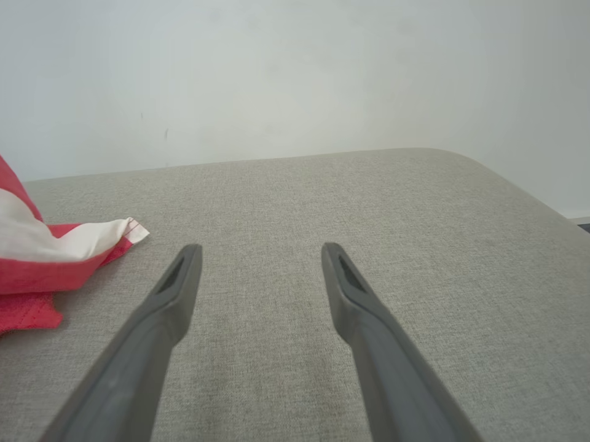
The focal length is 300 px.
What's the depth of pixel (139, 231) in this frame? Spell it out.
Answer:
twenty-four centimetres
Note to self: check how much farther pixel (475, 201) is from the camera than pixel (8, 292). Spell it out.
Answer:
sixteen centimetres
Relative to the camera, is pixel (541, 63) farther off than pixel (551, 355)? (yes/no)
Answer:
yes
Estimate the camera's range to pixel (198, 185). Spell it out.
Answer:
thirty-one centimetres
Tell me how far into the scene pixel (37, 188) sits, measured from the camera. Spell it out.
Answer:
thirty-two centimetres
